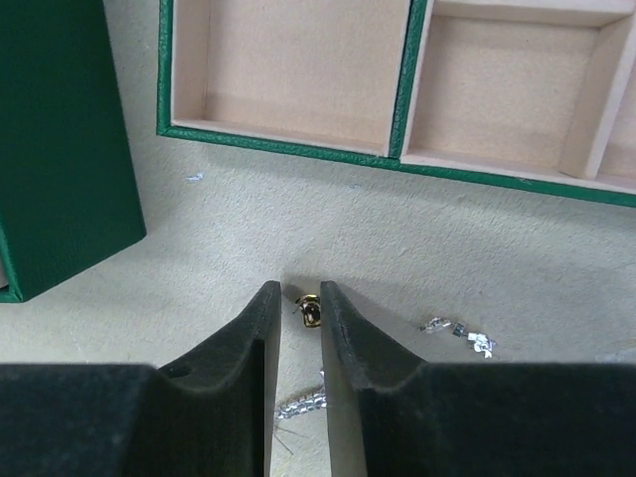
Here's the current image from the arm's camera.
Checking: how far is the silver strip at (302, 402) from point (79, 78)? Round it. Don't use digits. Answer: five inches
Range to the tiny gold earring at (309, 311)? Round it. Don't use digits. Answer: six inches
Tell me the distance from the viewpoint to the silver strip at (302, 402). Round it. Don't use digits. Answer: seven inches
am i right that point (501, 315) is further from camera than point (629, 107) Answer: yes
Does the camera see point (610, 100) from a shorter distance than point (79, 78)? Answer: yes
